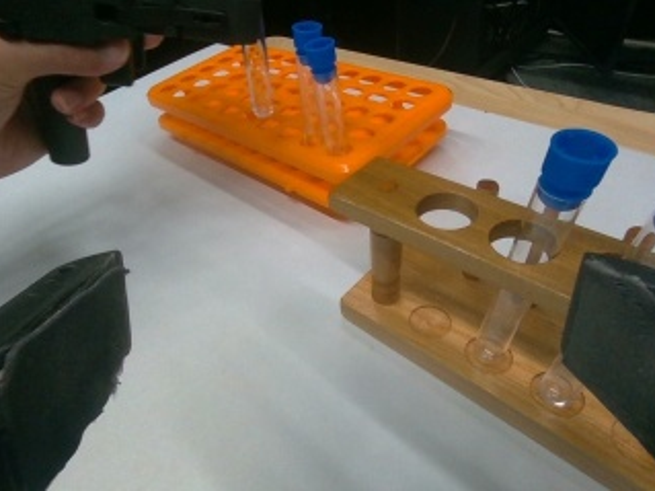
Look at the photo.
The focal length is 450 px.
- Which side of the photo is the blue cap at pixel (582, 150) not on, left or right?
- Left
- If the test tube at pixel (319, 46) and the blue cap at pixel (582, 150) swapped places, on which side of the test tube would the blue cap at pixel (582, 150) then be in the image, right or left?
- Left
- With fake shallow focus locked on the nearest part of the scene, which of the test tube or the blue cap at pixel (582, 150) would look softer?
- The test tube
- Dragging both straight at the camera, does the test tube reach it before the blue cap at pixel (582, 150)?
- No
